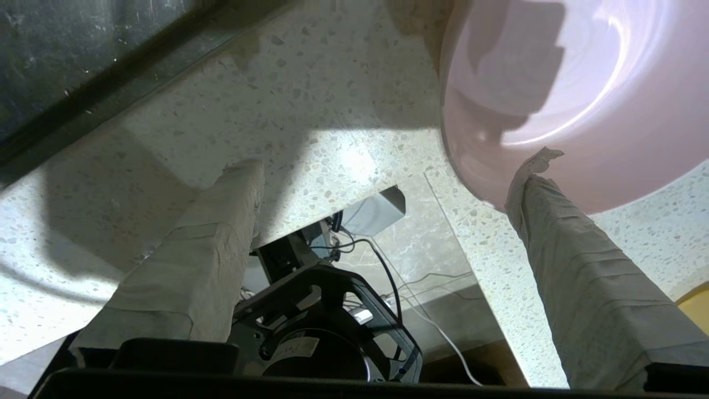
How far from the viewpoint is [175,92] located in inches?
6.24

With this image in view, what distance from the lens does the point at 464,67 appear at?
154 millimetres

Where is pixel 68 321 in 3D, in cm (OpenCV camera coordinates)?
(-20.1, 8.5, 24.7)

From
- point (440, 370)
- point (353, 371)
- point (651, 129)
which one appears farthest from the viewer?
point (440, 370)

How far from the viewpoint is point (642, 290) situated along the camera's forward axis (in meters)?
0.082

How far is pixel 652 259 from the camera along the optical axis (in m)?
0.247

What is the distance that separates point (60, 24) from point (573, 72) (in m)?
0.422

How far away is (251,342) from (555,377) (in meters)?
0.297

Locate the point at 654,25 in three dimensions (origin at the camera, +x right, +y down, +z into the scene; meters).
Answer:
(0.124, -0.073, 0.147)

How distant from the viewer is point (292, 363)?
27.7 centimetres

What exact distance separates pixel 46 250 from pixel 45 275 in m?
0.024

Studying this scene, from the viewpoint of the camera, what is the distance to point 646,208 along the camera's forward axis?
0.218 m

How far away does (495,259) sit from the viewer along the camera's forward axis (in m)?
0.238

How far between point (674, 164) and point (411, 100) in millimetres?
111

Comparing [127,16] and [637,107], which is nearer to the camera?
[637,107]

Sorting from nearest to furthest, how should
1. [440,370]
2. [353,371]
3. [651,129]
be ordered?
[651,129] → [353,371] → [440,370]

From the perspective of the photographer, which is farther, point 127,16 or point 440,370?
point 440,370

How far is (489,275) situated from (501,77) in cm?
14.2

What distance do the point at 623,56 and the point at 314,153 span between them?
146 mm

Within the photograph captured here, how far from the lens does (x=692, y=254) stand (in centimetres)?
24.7

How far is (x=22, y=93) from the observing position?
0.362 m

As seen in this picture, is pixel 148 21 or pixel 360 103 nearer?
pixel 360 103

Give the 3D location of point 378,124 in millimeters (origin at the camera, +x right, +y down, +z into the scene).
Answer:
(10, -37, 173)
